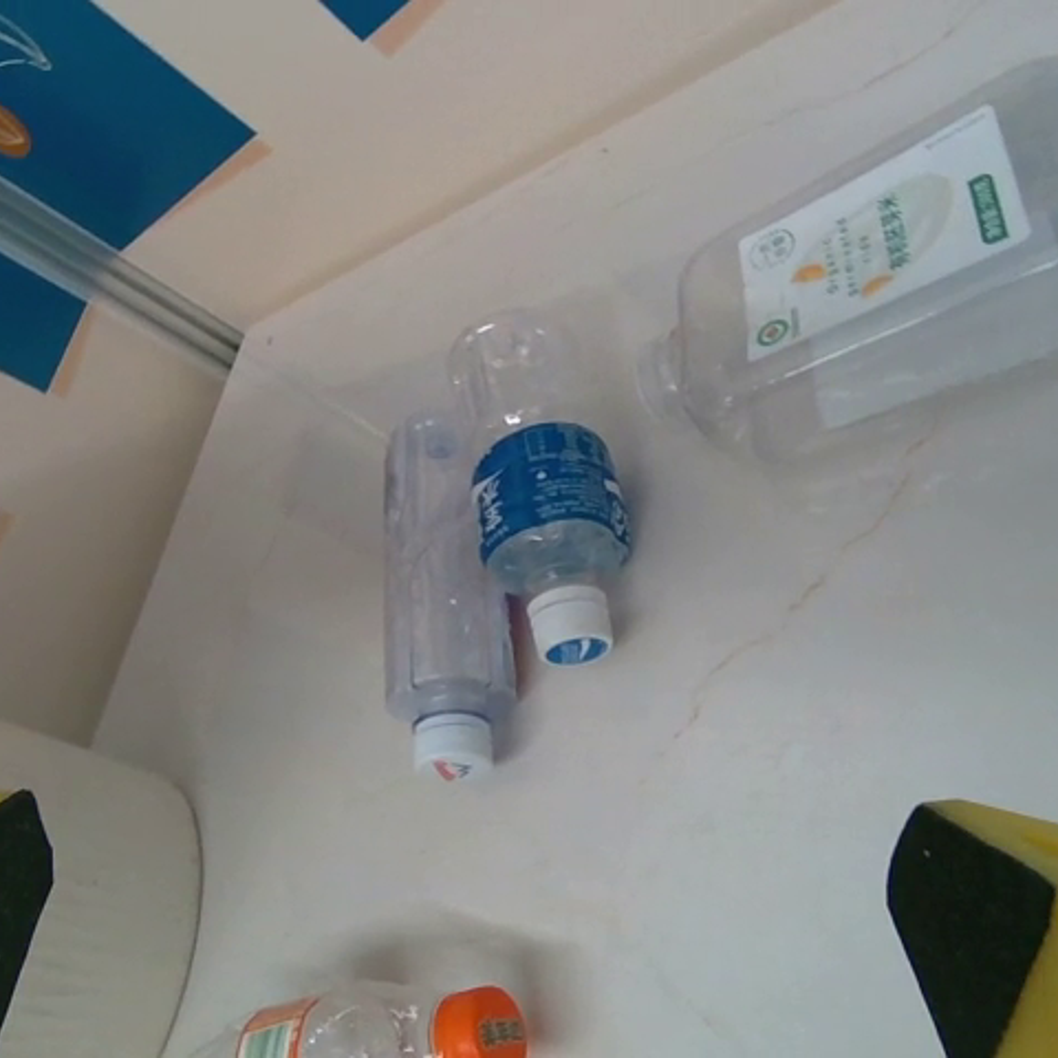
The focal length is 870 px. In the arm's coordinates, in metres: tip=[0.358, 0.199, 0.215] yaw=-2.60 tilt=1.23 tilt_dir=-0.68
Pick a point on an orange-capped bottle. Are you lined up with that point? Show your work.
Orange-capped bottle: pixel (371, 1023)
Where the gripper would land if lowered straight down: (1037, 1013)
Error right in the image: about -0.206 m
Error up in the image: about 0.007 m
Image right, in the arm's axes = (cos(yaw), sin(yaw)) = (cos(-2.60), sin(-2.60)) = (-0.857, -0.516)
Image up, in the arm's axes = (-sin(yaw), cos(yaw)) = (0.516, -0.857)
Move = error right * image right + error up * image up = -0.206 * (-0.857, -0.516) + 0.007 * (0.516, -0.857) = (0.180, 0.100) m
Goal = tip + move = (0.358, 0.199) + (0.180, 0.100) = (0.538, 0.299) m
Distance to move = sqrt(0.180^2 + 0.100^2) = 0.206 m
Lined up (within 0.02 m)? 0.206 >= 0.02, so no
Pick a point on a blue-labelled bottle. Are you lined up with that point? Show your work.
Blue-labelled bottle: pixel (545, 497)
Where the gripper would land if lowered straight down: (1037, 1013)
Error right in the image: about -0.097 m
Error up in the image: about 0.180 m
Image right, in the arm's axes = (cos(yaw), sin(yaw)) = (cos(-2.60), sin(-2.60)) = (-0.857, -0.516)
Image up, in the arm's axes = (-sin(yaw), cos(yaw)) = (0.516, -0.857)
Move = error right * image right + error up * image up = -0.097 * (-0.857, -0.516) + 0.180 * (0.516, -0.857) = (0.176, -0.104) m
Goal = tip + move = (0.358, 0.199) + (0.176, -0.104) = (0.534, 0.095) m
Distance to move = sqrt(0.176^2 + (-0.104)^2) = 0.204 m
Lined up (within 0.02 m)? 0.204 >= 0.02, so no
